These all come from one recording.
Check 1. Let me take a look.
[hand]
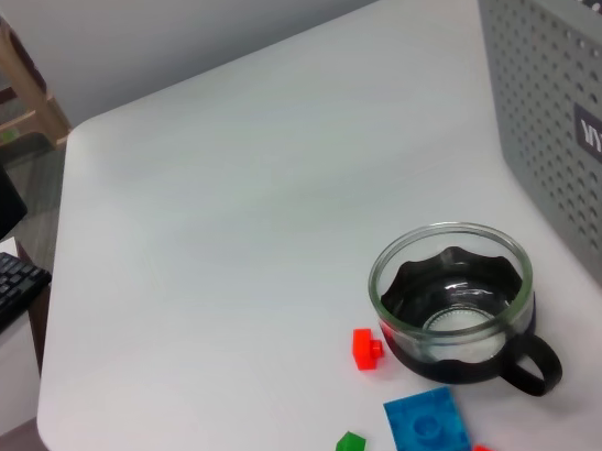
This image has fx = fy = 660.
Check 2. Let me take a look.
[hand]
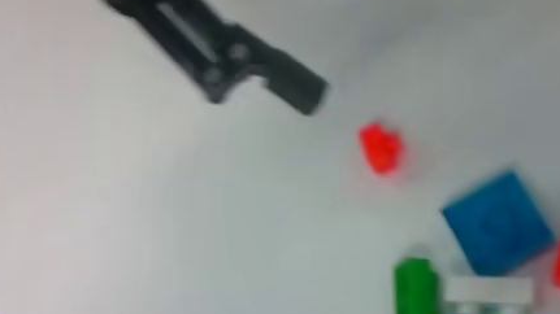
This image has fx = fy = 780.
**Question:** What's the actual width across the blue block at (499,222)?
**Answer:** 32 mm

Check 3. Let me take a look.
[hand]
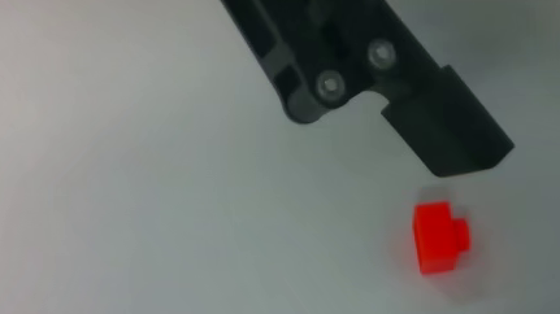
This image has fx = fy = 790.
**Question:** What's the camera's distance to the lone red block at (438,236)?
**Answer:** 207 mm

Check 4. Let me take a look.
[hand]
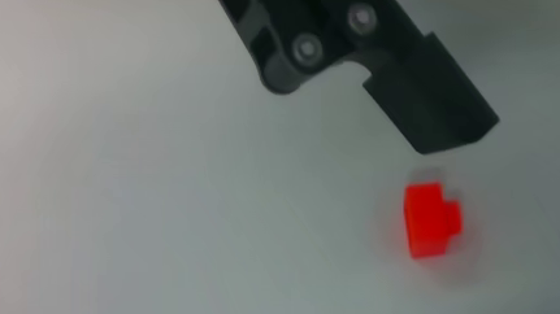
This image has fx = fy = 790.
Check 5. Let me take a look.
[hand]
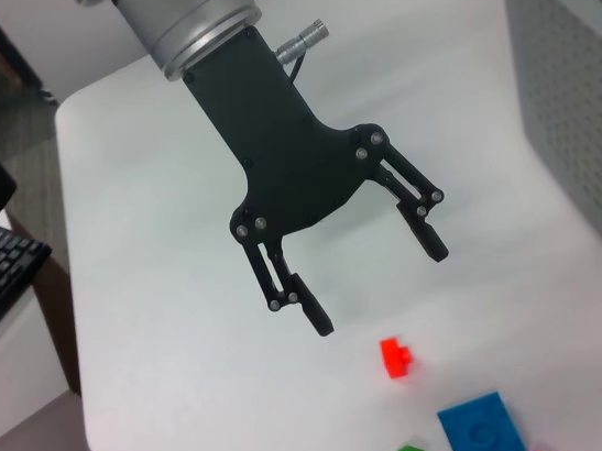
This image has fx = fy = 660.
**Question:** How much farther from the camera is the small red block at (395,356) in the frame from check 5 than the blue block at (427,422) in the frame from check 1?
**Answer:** 50 mm

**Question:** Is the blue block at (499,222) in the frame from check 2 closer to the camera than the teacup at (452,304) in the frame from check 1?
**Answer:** Yes

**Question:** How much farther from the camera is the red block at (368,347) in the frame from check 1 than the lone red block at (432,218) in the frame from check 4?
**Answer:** 145 mm

